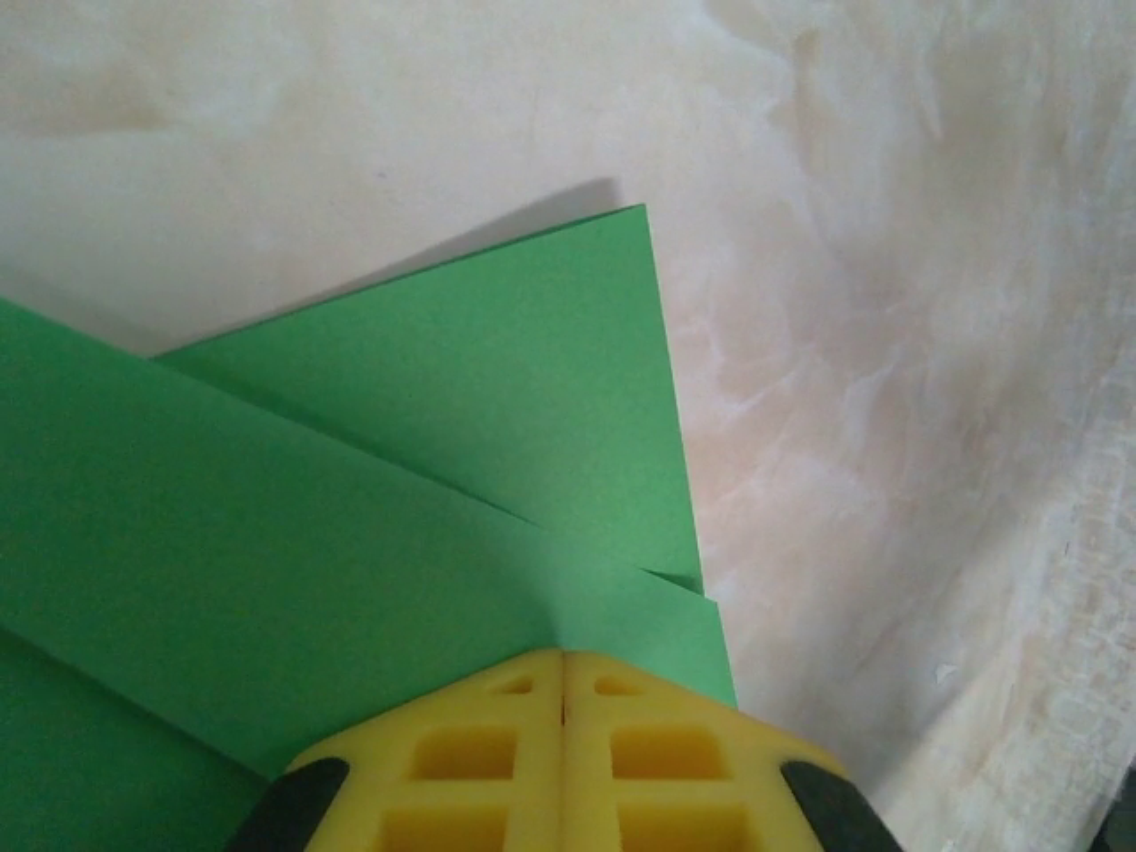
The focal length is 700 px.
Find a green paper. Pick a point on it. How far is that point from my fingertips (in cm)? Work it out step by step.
Where the fingertips would meet: pixel (562, 686), depth ≈ 9.4 cm
Green paper: pixel (254, 577), depth ≈ 6.5 cm
Ahead = object depth − fingertip depth = 6.5 − 9.4 = -2.9 cm
Right of the fingertips ≈ -2.9 cm
Down from the fingertips ≈ -2.1 cm
Total distance = √(ahead² + right² + down²) = √((-2.9)² + (-2.9)² + (-2.1)²) = 4.6 cm
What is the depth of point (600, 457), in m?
0.092
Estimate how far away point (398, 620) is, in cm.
7.5
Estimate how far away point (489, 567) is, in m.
0.081
